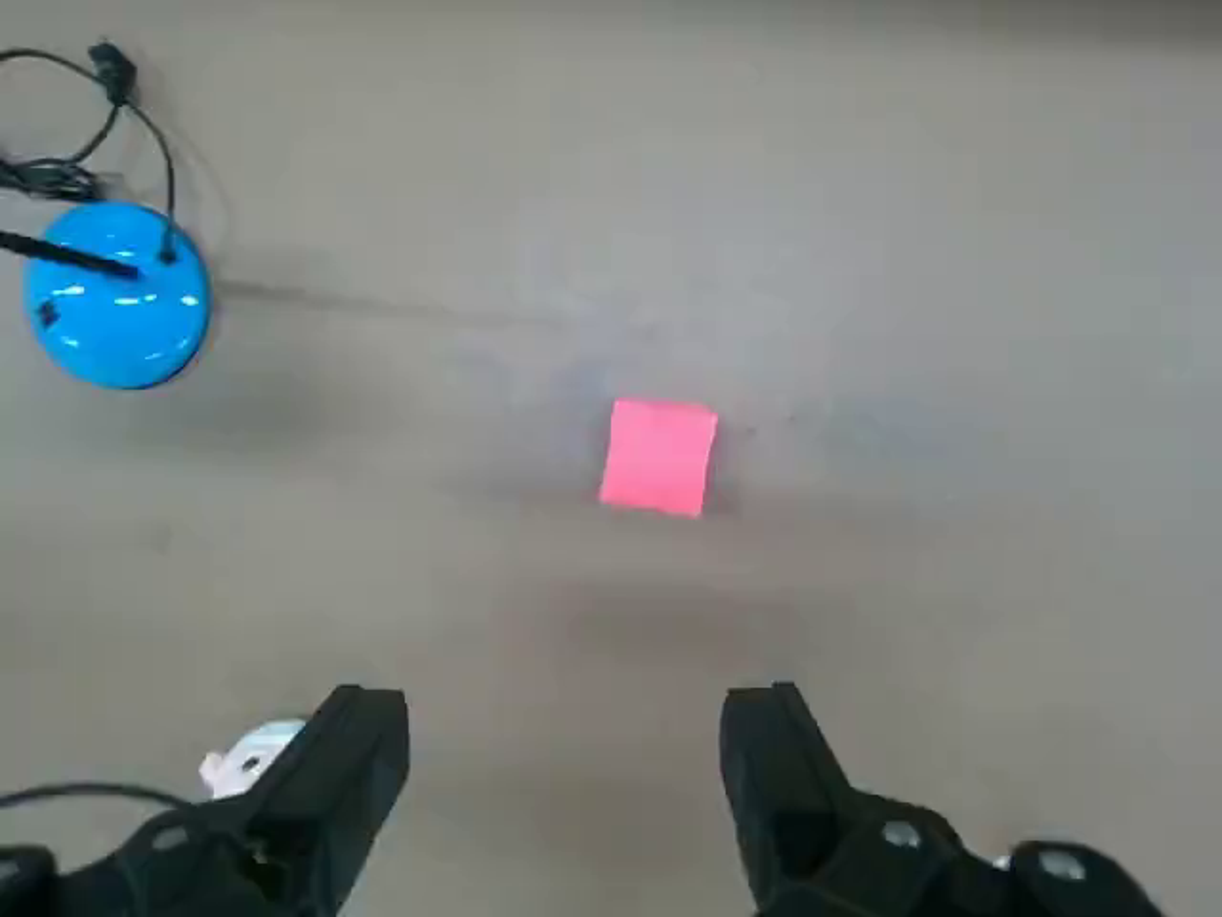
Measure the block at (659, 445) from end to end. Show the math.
True span: about 6.5 cm
Edge pixels: (650, 510), (667, 399)
Span in the image = sqrt((667 - 650)^2 + (510 - 399)^2) = 112 px
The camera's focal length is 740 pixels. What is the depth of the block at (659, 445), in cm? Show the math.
Distance from the camera = focal length * true span / span in the image = 740 * 6.5 / 112 = 42.9 cm
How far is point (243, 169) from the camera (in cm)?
54.4
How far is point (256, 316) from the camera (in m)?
0.555
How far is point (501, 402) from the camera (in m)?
0.549
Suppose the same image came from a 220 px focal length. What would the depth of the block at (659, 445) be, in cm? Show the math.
Distance from the camera = focal length * true span / span in the image = 220 * 6.5 / 112 = 12.8 cm
